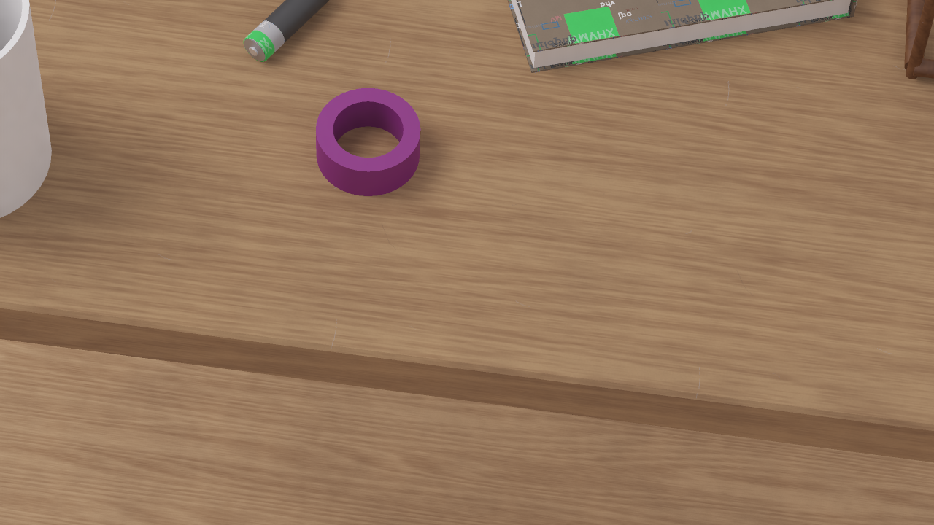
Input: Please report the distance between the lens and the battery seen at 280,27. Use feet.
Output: 4.2
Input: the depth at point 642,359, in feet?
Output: 3.9
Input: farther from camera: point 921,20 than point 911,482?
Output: No.
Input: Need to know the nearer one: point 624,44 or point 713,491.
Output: point 624,44
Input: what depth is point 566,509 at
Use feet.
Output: 6.8
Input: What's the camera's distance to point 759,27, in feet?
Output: 4.3
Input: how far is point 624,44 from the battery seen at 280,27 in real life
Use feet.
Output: 0.5
